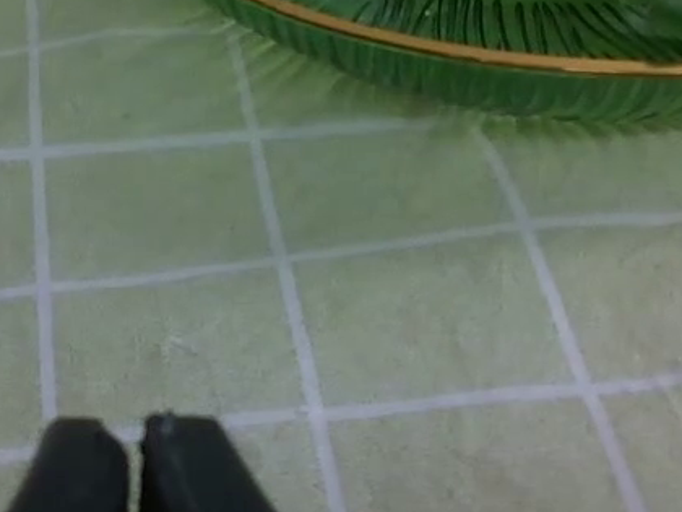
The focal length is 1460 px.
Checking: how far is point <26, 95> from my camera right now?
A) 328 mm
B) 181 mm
A) 328 mm
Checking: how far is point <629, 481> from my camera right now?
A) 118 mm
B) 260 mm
B) 260 mm
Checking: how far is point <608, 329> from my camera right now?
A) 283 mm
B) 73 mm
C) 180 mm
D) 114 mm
A) 283 mm
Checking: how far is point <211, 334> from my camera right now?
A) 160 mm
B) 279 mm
B) 279 mm
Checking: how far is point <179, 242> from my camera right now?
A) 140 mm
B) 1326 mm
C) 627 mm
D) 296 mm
D) 296 mm
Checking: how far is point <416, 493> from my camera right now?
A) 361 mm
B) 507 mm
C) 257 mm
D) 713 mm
C) 257 mm
